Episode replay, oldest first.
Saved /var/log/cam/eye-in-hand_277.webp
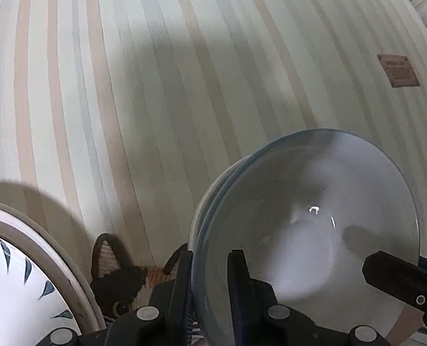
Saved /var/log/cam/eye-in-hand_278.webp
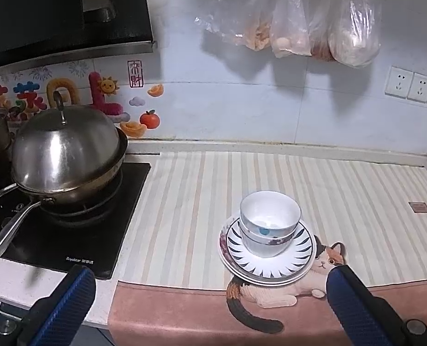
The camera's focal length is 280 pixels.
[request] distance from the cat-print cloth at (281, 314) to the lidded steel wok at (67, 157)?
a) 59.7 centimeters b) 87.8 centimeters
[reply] a)
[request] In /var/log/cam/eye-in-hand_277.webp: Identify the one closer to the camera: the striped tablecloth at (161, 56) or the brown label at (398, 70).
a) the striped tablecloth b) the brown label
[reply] a)
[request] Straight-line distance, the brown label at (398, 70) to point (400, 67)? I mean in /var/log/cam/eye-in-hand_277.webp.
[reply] 1.3 centimeters
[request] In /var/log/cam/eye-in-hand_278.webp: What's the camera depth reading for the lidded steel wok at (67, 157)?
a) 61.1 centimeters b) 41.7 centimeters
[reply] a)
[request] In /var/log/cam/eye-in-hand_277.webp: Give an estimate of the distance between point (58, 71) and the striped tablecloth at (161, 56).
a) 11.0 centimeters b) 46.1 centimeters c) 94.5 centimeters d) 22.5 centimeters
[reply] a)
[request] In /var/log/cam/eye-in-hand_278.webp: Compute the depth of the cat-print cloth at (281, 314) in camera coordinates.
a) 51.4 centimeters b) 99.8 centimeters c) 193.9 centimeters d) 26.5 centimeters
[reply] a)
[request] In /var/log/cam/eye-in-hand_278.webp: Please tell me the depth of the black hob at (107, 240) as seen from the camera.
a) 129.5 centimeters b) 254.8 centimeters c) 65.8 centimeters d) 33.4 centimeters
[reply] c)
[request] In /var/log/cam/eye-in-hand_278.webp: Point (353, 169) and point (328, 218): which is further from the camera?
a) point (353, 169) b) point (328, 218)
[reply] a)
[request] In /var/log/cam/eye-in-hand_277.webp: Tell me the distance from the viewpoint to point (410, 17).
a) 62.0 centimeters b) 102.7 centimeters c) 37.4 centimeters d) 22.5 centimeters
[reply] c)
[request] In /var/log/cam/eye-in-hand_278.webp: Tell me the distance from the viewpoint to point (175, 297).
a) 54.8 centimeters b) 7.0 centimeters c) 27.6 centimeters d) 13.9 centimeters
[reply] a)
